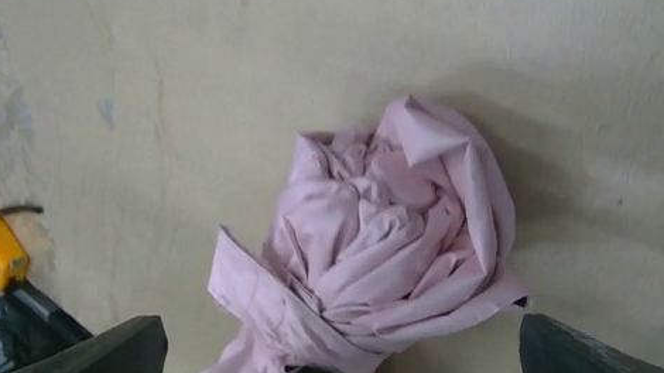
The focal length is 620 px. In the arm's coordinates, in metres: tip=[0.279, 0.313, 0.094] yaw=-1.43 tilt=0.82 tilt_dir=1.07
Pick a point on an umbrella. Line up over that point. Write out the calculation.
Umbrella: pixel (375, 274)
Spot straight below the gripper: (420, 270)
Offset right in the picture ~ -0.010 m
Offset up in the picture ~ -0.003 m
Picture right, in the arm's axes = (cos(yaw), sin(yaw)) = (cos(-1.43), sin(-1.43)) = (0.140, -0.990)
Picture up, in the arm's axes = (-sin(yaw), cos(yaw)) = (0.990, 0.140)
Move = offset right * picture right + offset up * picture up = -0.010 * (0.140, -0.990) + (-0.003) * (0.990, 0.140) = (-0.004, 0.009) m
New position = tip + move = (0.279, 0.313) + (-0.004, 0.009) = (0.275, 0.322) m
Distance to move = sqrt((-0.004)**2 + 0.009**2) = 0.010 m
Lined up before moving (within 0.02 m)? 0.010 < 0.02, so yes
